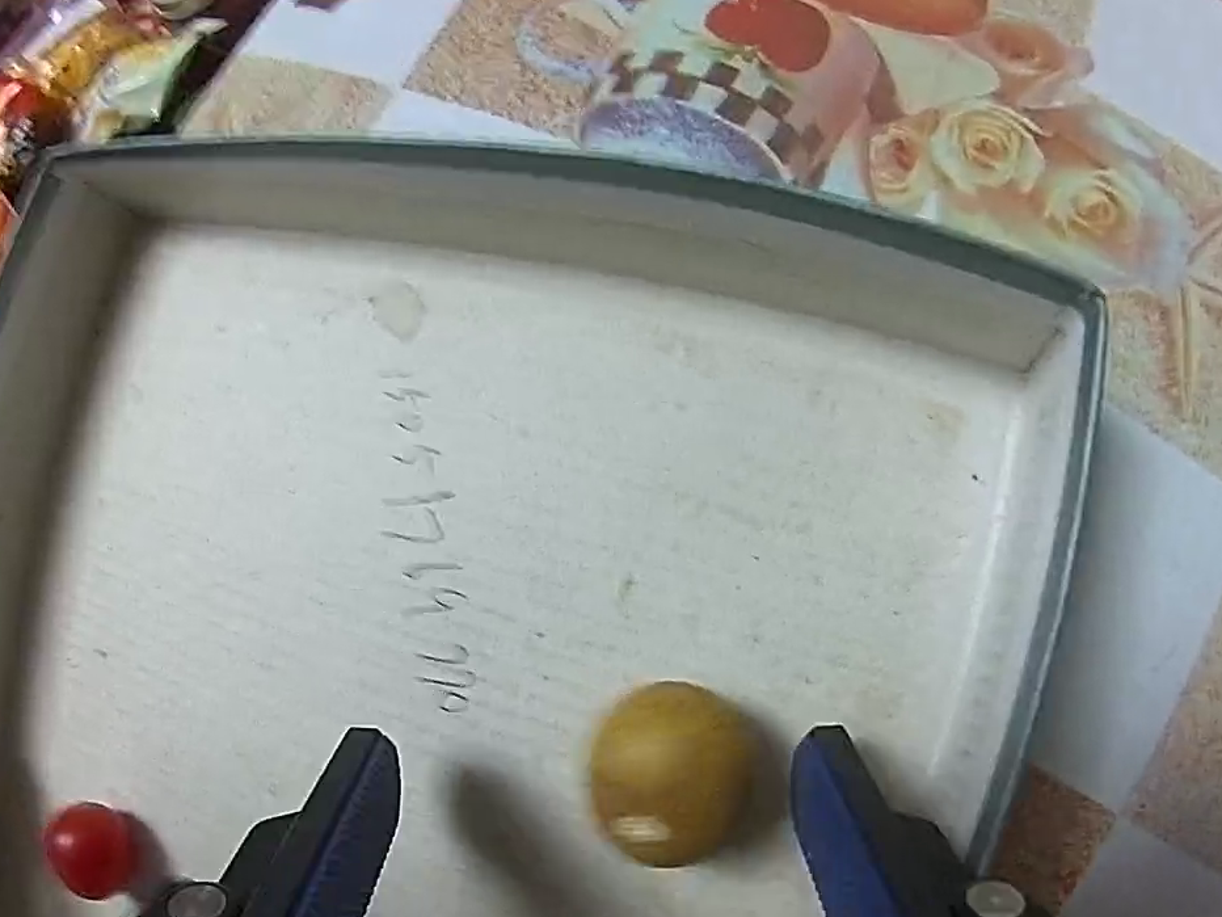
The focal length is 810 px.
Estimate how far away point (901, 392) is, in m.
0.129
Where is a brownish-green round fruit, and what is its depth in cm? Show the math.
Position in the image: (674, 756)
Edges: (672, 681), (672, 865)
Size in the image = 865 - 681 = 184 px
True size ~ 2.9 cm
Depth = focal length * true size / size in the image = 810 * 2.9 / 184 = 12.8 cm
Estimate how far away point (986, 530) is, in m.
0.124
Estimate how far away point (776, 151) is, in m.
0.139
